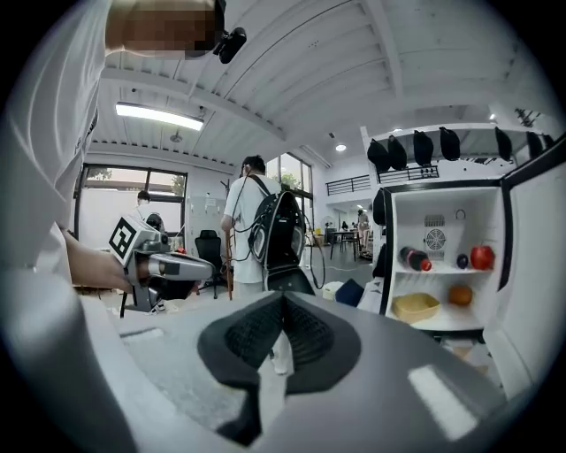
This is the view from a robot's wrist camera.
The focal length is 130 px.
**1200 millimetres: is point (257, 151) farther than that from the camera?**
Yes

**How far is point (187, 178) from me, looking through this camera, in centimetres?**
Maybe 274.0 centimetres.

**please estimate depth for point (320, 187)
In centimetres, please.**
648.0 centimetres.

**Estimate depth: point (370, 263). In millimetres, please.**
The camera is 2701 millimetres from point (370, 263).

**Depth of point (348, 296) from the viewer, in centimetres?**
Somewhere near 64.4 centimetres.

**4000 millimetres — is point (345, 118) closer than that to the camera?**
Yes

